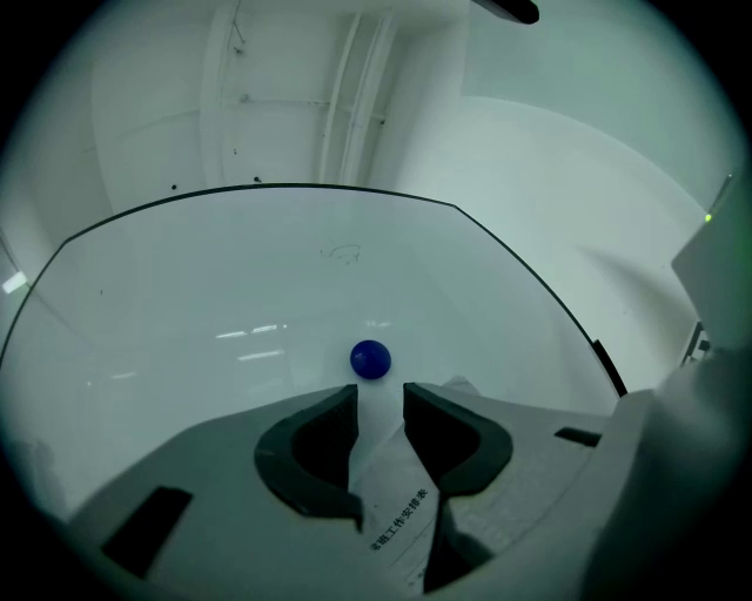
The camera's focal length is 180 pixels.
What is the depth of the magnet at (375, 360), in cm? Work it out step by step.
Physical size ≈ 2.8 cm
Edge pixels: (350, 360), (390, 360)
Apparent size = 390 - 350 = 40 px
Depth = focal length * physical size / apparent size = 180 * 2.8 / 40 = 12.6 cm
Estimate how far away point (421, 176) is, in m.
1.242
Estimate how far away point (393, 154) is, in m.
1.488
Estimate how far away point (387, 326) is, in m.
0.153
